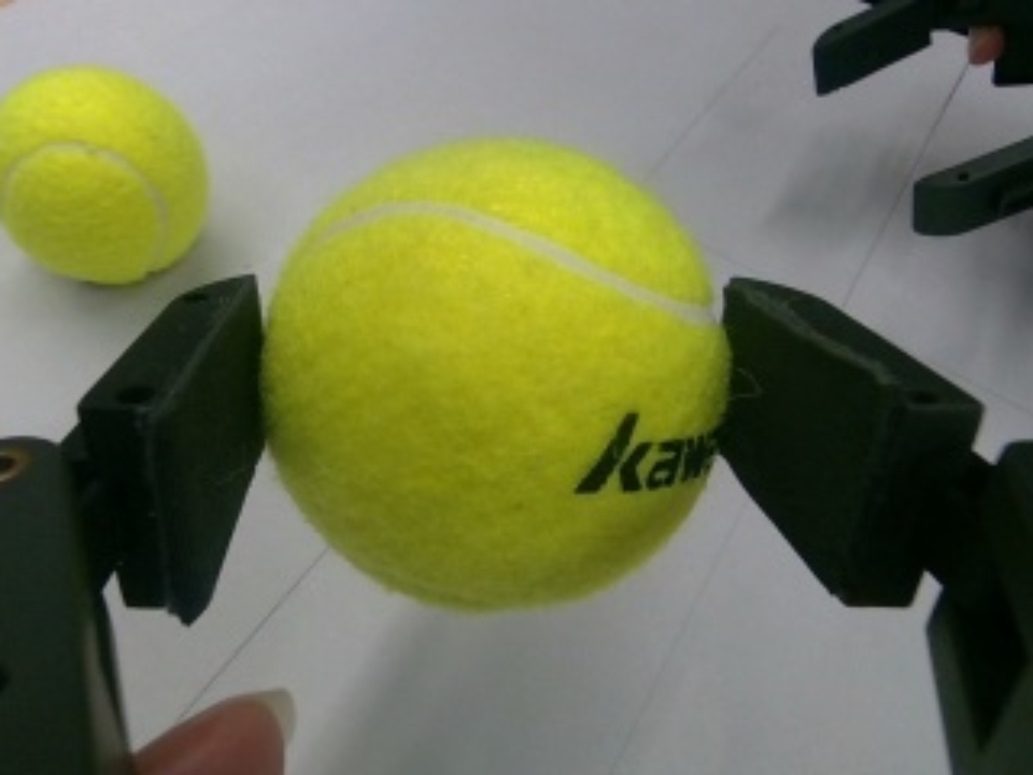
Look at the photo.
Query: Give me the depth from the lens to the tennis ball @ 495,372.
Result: About 67 millimetres
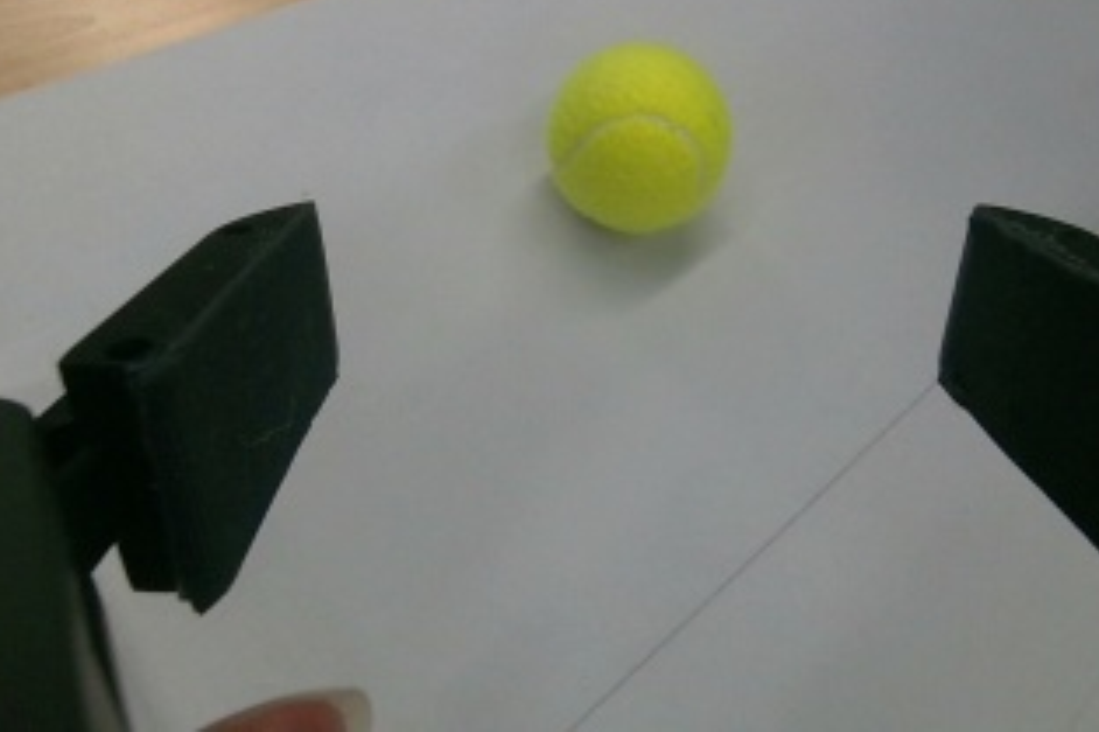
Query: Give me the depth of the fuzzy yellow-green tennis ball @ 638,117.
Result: About 245 millimetres
